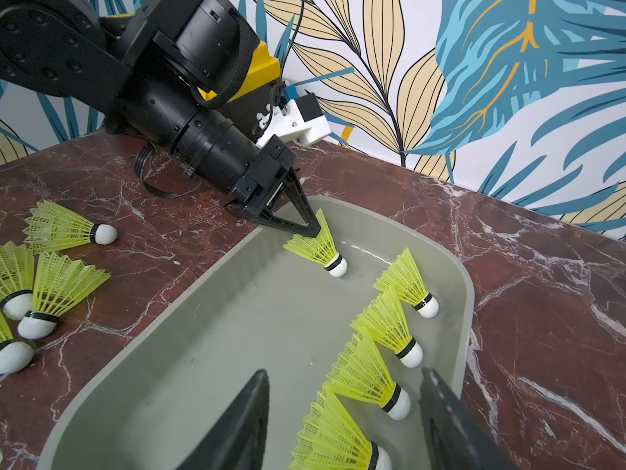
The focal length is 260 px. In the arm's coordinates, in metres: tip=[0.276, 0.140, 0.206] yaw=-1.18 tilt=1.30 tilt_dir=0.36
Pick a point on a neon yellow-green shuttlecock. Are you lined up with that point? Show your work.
Neon yellow-green shuttlecock: at (401, 276)
Spot straight below the gripper: (326, 464)
Gap right in the image ≈ 0.079 m
Gap up in the image ≈ 0.163 m
Image right, in the arm's axes = (cos(yaw), sin(yaw)) = (cos(-1.18), sin(-1.18)) = (0.381, -0.925)
Image up, in the arm's axes = (-sin(yaw), cos(yaw)) = (0.925, 0.381)
Move = gap right × image right + gap up × image up = 0.079 × (0.381, -0.925) + 0.163 × (0.925, 0.381) = (0.181, -0.011) m
Goal = tip + move = (0.276, 0.140) + (0.181, -0.011) = (0.457, 0.129) m
Length of the move = √(0.181² + (-0.011)²) = 0.181 m
Lined up (within 0.02 m)? 0.181 ≥ 0.02, so no
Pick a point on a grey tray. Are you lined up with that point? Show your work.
Grey tray: at (265, 314)
Spot straight below the gripper: (326, 464)
Gap right in the image ≈ -0.078 m
Gap up in the image ≈ 0.135 m
Image right, in the arm's axes = (cos(yaw), sin(yaw)) = (cos(-1.18), sin(-1.18)) = (0.381, -0.925)
Image up, in the arm's axes = (-sin(yaw), cos(yaw)) = (0.925, 0.381)
Move = gap right × image right + gap up × image up = -0.078 × (0.381, -0.925) + 0.135 × (0.925, 0.381) = (0.095, 0.124) m
Goal = tip + move = (0.276, 0.140) + (0.095, 0.124) = (0.371, 0.264) m
Length of the move = √(0.095² + 0.124²) = 0.156 m
Lined up (within 0.02 m)? 0.156 ≥ 0.02, so no
